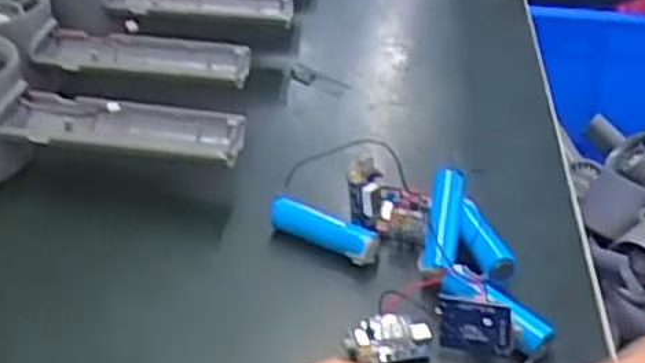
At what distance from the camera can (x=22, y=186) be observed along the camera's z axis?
40.1 centimetres

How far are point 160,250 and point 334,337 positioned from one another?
9.0cm

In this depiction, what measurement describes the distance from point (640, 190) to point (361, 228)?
45.8cm

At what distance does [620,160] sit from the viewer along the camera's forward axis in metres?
0.78

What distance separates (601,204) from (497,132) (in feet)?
1.08

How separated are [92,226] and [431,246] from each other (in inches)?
6.13

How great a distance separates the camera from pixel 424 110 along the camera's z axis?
464mm

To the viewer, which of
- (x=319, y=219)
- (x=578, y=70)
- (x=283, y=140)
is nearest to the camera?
(x=319, y=219)

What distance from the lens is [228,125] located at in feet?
1.32

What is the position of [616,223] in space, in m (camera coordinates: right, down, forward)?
(0.257, 0.037, 0.708)

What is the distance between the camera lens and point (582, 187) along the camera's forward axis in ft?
2.53

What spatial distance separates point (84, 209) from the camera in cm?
39.9

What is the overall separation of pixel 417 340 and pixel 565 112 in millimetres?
557

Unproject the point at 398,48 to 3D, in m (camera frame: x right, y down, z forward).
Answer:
(0.048, -0.083, 0.518)

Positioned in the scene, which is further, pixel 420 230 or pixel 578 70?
pixel 578 70

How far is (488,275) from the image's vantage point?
344mm

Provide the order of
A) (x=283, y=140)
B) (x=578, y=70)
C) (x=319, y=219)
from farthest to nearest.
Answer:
(x=578, y=70) > (x=283, y=140) > (x=319, y=219)

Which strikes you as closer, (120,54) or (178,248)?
(178,248)

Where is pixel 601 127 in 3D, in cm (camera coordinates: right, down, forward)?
(29.1, -5.6, 84.1)

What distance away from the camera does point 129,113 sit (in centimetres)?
40.6

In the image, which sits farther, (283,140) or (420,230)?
(283,140)

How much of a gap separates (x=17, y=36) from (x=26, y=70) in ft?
0.06

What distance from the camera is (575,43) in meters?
0.79
